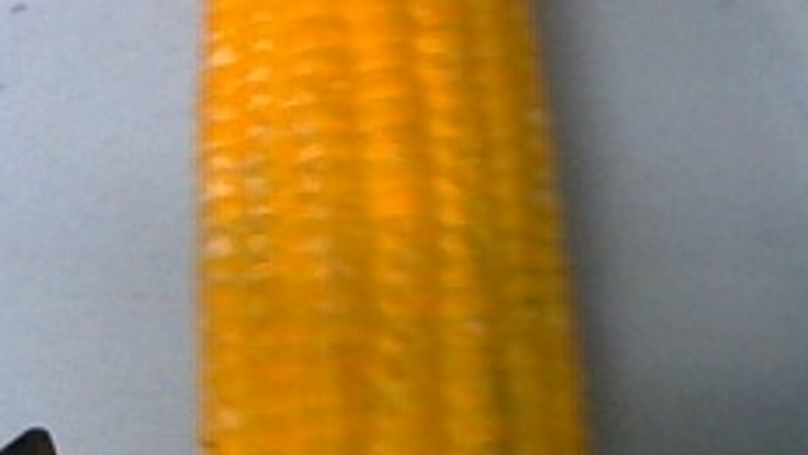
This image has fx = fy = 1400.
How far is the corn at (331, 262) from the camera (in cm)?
17.9
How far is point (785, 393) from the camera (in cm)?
20.7
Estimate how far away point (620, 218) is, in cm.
21.3
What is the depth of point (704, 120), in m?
0.215
